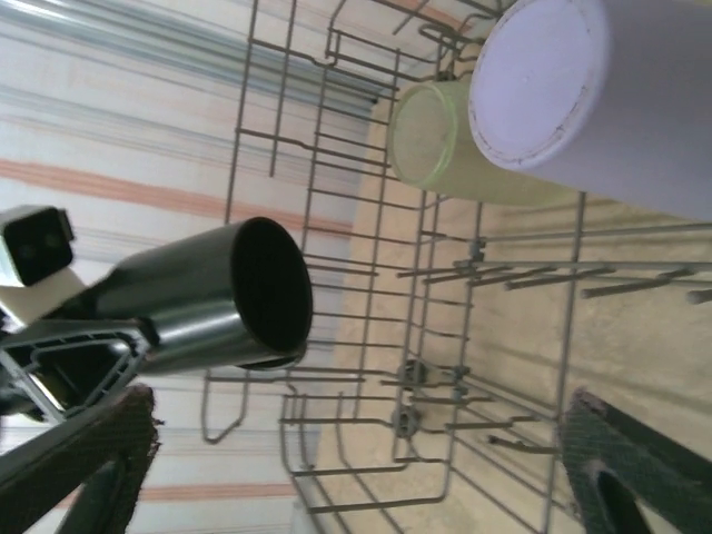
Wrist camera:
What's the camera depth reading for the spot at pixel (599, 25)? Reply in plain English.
Its depth is about 4.9 inches.
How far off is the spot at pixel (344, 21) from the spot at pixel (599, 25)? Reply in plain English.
roughly 21.3 inches
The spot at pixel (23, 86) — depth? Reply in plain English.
25.8 inches from the camera.
